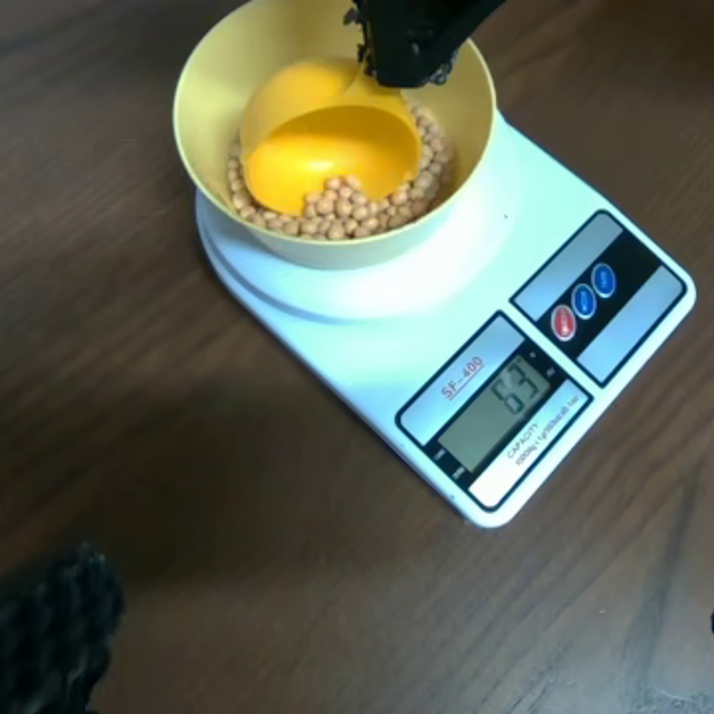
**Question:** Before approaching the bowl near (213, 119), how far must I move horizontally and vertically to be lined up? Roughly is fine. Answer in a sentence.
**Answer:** Centering the claw on the bowl near (213, 119) means moving it 9cm to the left and 4cm up.

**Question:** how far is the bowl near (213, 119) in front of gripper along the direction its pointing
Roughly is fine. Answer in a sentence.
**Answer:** Moving straight along its axis, the tool tip reaches the level of the bowl near (213, 119) after 21cm.

